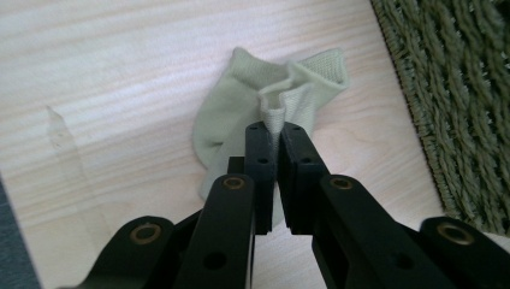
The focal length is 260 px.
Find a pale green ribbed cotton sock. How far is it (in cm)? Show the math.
Position in the image: (274, 93)
Opposite edges: (192, 140), (340, 51)
Size in the image = √((340 - 192)² + (140 - 51)²) = 173 px
Actual size ≈ 9.8 cm
Distance from the camera = focal length × actual size / size in the image = 260 × 9.8 / 173 = 14.7 cm
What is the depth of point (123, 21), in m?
0.143
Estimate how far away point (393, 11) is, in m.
0.157
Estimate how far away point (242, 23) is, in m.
0.155
